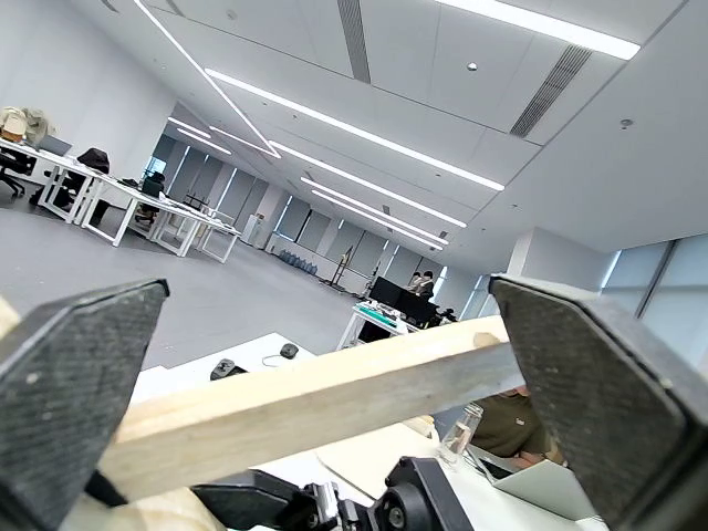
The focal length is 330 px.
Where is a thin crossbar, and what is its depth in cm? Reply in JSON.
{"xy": [322, 398], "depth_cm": 9.7}
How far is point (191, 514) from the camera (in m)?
0.122
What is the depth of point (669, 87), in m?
1.835
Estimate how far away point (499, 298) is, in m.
0.089
